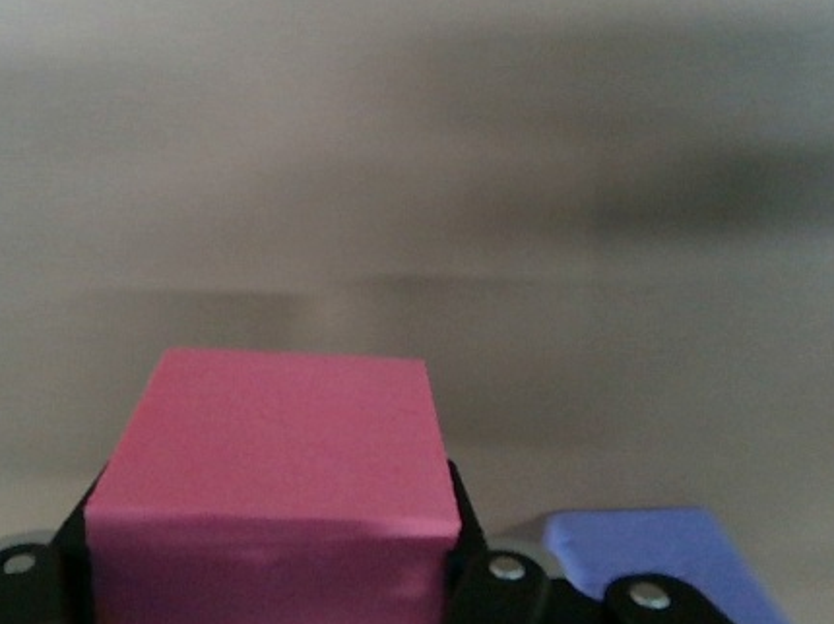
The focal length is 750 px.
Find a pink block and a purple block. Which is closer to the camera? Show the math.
Pink block: at (274, 510), depth: about 11.9 cm
Purple block: at (606, 545), depth: about 25.9 cm
Compare the depths: 11.9 < 25.9
Answer: pink block
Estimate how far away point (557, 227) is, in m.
0.237
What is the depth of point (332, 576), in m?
0.119
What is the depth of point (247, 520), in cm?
11.7
